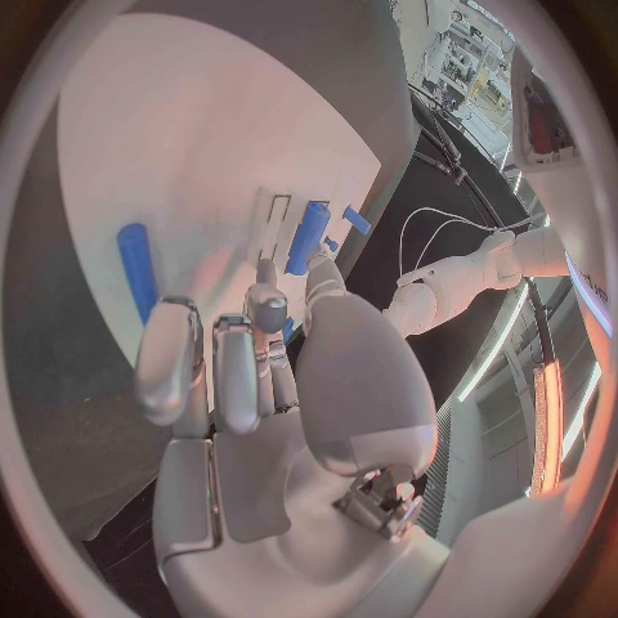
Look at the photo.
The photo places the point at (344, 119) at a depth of 12.6 centimetres.
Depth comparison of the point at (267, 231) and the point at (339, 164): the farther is the point at (339, 164).
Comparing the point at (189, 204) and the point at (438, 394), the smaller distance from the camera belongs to the point at (189, 204).
